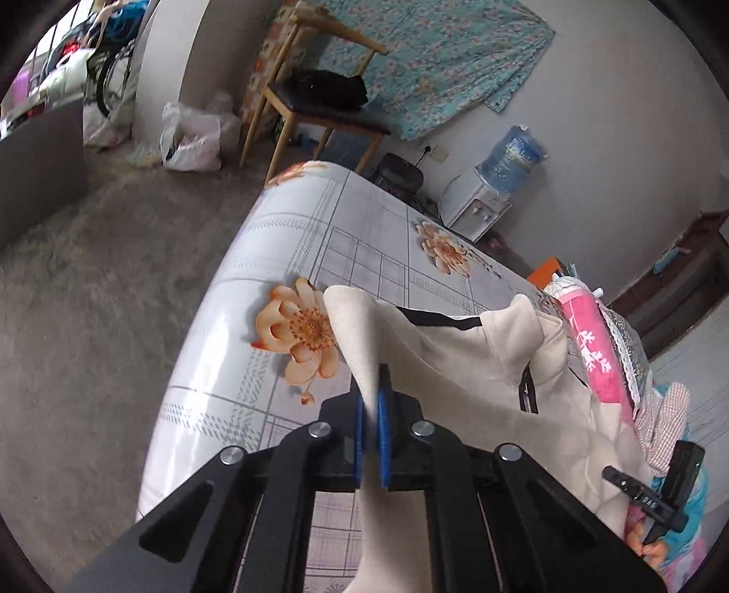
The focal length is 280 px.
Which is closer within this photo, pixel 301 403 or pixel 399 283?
pixel 301 403

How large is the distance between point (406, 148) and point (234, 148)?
94.1cm

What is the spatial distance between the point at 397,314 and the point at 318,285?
6.9 cm

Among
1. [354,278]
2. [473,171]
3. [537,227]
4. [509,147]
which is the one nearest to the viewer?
[354,278]

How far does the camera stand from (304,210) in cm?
27.8

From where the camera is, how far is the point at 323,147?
3.875ft

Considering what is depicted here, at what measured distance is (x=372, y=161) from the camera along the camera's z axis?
1.322 metres

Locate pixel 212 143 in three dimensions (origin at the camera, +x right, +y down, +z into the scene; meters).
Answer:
(-0.593, -0.636, 0.835)

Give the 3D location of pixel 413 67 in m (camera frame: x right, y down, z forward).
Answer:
(0.257, -1.238, 1.042)

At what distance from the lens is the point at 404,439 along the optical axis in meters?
0.077

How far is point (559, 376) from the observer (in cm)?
31.0

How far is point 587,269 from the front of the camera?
1.909 metres

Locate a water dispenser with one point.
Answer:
(496,192)

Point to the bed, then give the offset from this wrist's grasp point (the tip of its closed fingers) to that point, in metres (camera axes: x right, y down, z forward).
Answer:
(283, 255), offset (-0.070, -0.079, 0.101)

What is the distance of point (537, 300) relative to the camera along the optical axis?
46.5 cm

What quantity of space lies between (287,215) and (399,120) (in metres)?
1.383

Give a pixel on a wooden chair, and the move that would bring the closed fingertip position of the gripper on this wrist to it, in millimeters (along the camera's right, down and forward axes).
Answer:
(315,100), offset (-163, -714, 601)

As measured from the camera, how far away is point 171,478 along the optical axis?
0.108m

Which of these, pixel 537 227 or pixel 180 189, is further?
pixel 537 227

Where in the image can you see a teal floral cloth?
(437,59)

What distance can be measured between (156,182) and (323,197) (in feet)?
3.067
